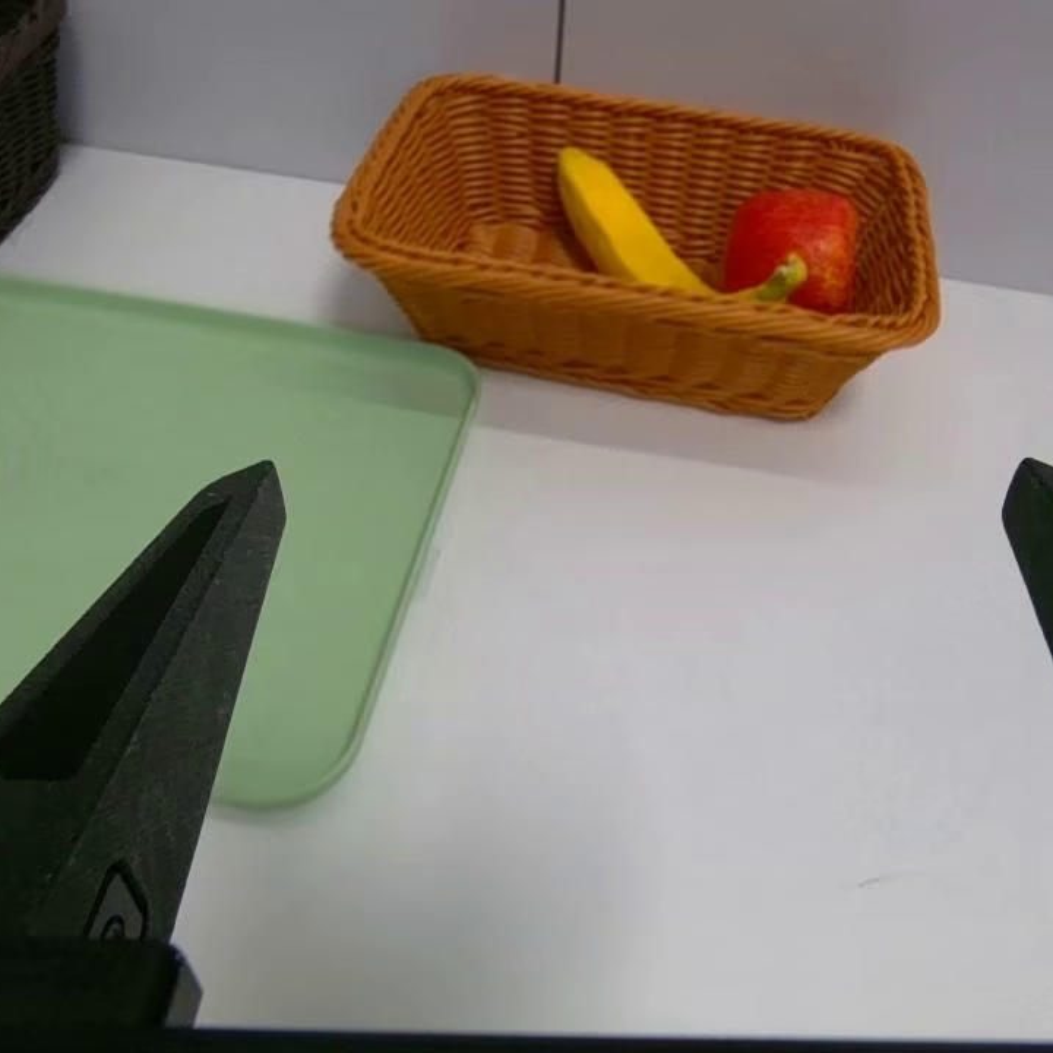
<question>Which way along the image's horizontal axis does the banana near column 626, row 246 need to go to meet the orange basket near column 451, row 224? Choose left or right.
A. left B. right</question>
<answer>A</answer>
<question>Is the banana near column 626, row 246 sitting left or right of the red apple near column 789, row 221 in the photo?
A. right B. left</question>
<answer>B</answer>
